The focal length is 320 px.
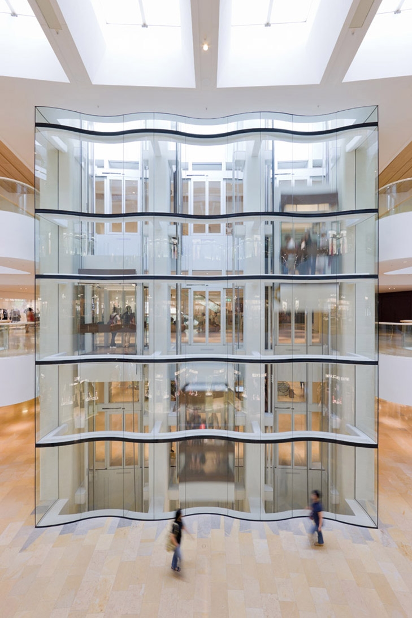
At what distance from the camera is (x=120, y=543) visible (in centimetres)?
680

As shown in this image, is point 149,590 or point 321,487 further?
point 321,487

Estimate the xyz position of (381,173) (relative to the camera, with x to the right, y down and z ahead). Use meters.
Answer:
(6.33, -4.87, 11.57)

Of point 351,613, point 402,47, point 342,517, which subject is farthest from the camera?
point 342,517

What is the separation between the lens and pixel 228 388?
339 inches

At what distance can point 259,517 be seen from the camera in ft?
25.0

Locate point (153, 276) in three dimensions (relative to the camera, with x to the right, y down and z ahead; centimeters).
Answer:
(-130, -80, 797)

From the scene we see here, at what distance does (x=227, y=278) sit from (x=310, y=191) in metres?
3.14

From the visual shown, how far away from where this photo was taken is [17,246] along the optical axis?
328 inches

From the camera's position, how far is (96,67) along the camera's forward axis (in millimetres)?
6712

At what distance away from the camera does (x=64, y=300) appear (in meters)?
8.19

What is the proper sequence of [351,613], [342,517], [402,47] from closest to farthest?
[351,613]
[402,47]
[342,517]

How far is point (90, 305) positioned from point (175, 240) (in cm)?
276

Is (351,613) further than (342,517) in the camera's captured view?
No

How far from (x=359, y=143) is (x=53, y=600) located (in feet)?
37.1

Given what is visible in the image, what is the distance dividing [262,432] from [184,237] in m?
5.41

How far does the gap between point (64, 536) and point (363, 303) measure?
872cm

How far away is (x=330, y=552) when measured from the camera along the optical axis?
6.52 metres

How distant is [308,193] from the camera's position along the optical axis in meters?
8.36

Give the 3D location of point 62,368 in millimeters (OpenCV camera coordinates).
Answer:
(-3653, 1509, 8184)

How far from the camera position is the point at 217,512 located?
779 centimetres

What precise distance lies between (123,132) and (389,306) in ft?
61.8

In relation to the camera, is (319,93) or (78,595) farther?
(319,93)
